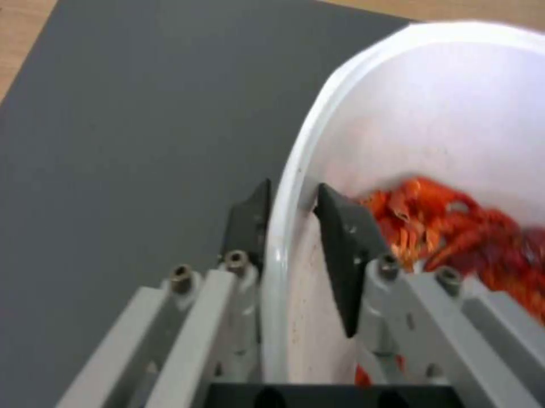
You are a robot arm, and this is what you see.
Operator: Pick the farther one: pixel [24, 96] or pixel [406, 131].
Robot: Pixel [24, 96]
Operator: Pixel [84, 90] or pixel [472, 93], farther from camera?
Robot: Pixel [84, 90]
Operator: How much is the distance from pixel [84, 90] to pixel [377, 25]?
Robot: 30.7 centimetres
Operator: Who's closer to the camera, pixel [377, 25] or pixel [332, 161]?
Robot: Pixel [332, 161]
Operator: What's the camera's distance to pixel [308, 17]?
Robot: 30.7 centimetres
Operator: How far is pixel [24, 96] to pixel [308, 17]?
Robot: 26.8 centimetres
